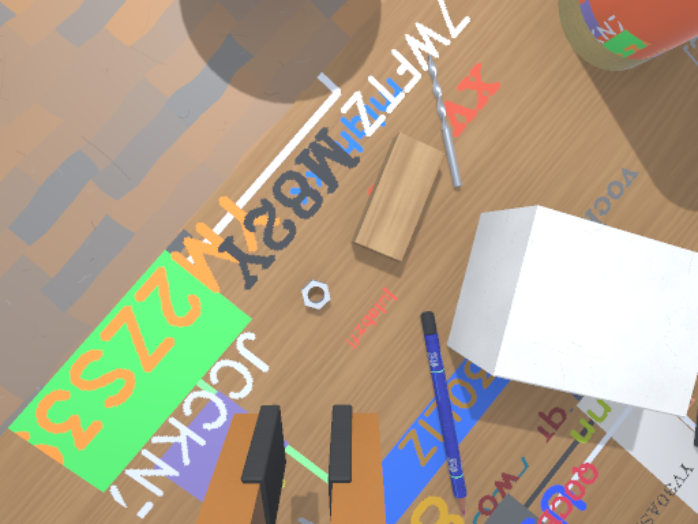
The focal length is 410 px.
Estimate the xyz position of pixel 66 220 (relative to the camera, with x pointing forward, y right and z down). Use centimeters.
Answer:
(19.1, -13.2, -1.9)

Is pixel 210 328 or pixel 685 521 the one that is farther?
pixel 685 521

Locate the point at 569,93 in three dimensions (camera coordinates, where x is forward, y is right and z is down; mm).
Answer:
(224, 120, -92)

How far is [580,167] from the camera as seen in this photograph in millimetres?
228

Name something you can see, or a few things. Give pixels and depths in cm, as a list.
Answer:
- block [398,197]: 19.9 cm
- pen [443,407]: 21.6 cm
- nut [319,302]: 20.4 cm
- box [580,309]: 17.4 cm

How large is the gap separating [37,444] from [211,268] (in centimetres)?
11.5

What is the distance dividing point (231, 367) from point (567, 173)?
207mm

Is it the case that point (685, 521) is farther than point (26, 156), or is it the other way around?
point (685, 521)

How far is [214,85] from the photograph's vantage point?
19.8 cm

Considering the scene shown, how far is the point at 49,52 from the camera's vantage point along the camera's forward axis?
0.612 feet

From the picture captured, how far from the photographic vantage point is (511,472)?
0.231 m

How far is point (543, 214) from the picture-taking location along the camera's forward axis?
0.169 meters

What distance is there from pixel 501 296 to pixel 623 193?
0.382 ft

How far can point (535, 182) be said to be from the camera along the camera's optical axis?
0.224 m

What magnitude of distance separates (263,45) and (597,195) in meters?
0.195

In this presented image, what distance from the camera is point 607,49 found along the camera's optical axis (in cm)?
21.1

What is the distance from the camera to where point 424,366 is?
220 millimetres
